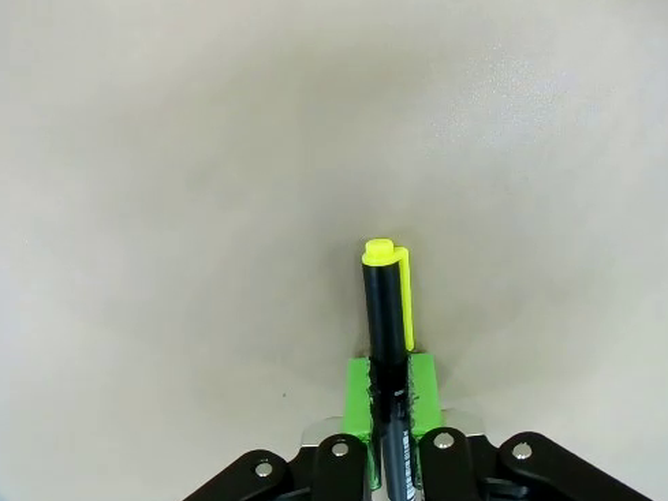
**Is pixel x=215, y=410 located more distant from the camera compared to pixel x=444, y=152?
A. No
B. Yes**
B

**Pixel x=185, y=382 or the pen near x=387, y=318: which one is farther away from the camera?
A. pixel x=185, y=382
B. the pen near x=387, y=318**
A

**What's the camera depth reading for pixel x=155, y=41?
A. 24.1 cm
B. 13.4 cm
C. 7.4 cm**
B

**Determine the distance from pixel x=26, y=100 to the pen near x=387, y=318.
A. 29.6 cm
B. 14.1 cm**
B

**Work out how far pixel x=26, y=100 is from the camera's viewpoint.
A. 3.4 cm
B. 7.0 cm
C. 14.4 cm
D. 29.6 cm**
C

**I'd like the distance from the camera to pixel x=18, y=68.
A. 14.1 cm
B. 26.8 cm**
A

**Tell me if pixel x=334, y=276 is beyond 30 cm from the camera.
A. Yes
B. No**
B

